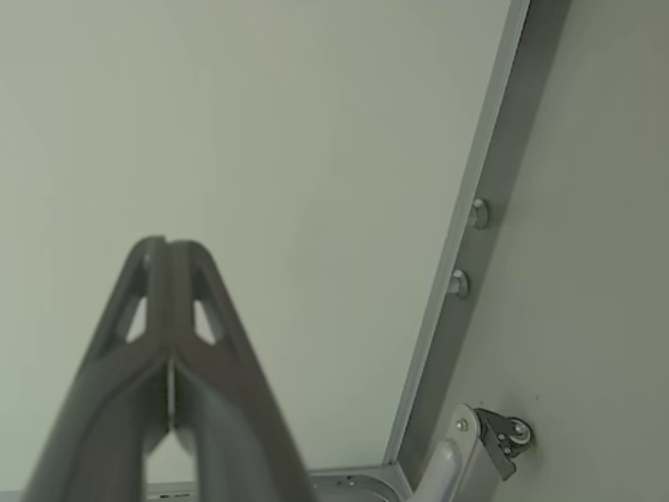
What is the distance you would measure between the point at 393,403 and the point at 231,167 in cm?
43.8

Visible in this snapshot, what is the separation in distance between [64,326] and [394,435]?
502 millimetres

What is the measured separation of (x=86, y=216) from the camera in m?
0.668

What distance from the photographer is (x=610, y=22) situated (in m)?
0.696

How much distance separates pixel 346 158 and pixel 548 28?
0.261 metres

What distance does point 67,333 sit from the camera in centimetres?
73.5

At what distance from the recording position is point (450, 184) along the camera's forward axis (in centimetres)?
79.5

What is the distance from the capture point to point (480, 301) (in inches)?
36.42

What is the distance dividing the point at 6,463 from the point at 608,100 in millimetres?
811

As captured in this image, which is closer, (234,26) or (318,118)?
(234,26)

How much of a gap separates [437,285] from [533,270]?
10.8 cm

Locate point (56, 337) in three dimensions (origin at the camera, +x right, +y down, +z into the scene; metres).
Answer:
(-0.322, 0.106, 0.732)

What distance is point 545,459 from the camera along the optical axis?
0.822 meters

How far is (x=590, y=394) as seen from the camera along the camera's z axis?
2.463 ft

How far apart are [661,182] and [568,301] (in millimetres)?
167

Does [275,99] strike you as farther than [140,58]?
Yes

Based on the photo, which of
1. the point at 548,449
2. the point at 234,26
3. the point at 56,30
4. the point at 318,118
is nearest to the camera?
the point at 56,30

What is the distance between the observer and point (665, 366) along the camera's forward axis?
0.666 m

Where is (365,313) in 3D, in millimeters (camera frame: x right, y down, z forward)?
(34, 77, 861)

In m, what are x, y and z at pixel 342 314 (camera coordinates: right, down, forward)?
(0.007, 0.078, 0.851)

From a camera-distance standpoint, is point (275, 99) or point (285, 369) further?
point (285, 369)

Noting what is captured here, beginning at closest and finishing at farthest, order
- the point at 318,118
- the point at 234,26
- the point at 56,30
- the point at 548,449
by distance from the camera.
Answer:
the point at 56,30
the point at 234,26
the point at 318,118
the point at 548,449

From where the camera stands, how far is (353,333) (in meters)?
0.873
